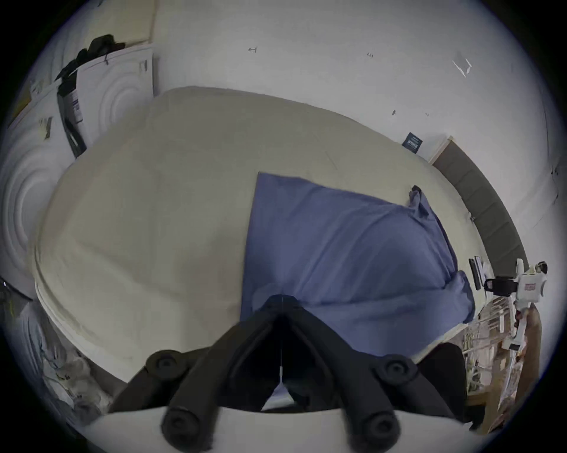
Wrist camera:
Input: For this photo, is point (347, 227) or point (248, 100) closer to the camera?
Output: Going with point (347, 227).
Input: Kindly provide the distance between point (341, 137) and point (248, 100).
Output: About 47.0cm, straight-line.
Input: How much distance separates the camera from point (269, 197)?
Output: Around 30.2cm.
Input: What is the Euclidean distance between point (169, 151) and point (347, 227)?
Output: They're about 43.3cm apart.
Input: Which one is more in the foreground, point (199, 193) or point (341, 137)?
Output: Point (199, 193) is nearer.
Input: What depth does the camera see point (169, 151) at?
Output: About 31.2cm from the camera.
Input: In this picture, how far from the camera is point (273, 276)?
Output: I'd estimate 22.8cm.
